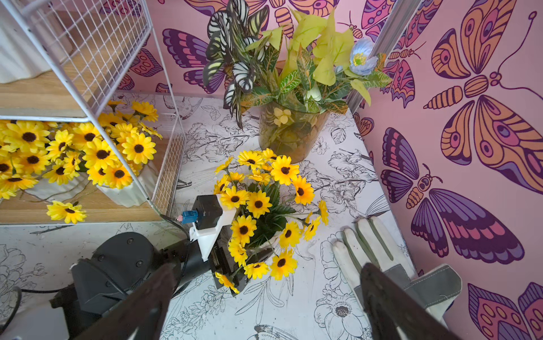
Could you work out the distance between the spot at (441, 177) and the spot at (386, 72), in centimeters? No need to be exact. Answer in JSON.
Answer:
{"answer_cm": 30}
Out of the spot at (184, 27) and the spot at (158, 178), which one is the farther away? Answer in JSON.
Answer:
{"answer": "spot at (184, 27)"}
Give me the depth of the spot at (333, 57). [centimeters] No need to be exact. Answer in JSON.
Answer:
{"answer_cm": 34}
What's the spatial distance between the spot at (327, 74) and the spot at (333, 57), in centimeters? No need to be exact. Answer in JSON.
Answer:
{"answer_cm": 7}
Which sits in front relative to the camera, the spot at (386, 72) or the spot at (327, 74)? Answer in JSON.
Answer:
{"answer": "spot at (327, 74)"}
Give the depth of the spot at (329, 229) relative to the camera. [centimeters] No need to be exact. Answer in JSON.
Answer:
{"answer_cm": 40}
